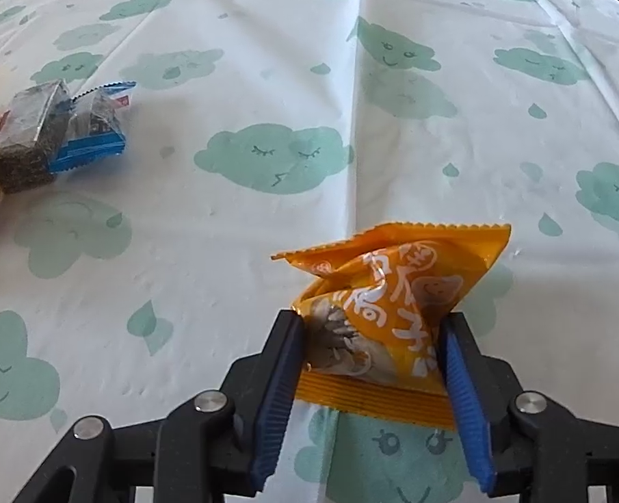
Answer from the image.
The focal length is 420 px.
The orange packet at (398, 305) from the cloud-print tablecloth at (309, 94), distance?
A: 26.3 cm
B: 47.6 cm
C: 86.1 cm
D: 14.5 cm
D
Any idea how far the surface at (509, 328) is from the surface at (271, 460)?
A: 19.4 cm
B: 9.6 cm
B
For this image, determine the depth of the orange packet at (398, 305).
A: 10.4 cm
B: 22.3 cm
C: 47.6 cm
A
Looking from the camera, how much further away is the surface at (345, 130) than the surface at (509, 328)?
A: 12.6 cm
B: 5.8 cm
B
If I drew a straight line from the surface at (337, 119) to the surface at (239, 243), how long would it be?
A: 17.6 cm
B: 3.8 cm
C: 1.8 cm
D: 8.2 cm
D
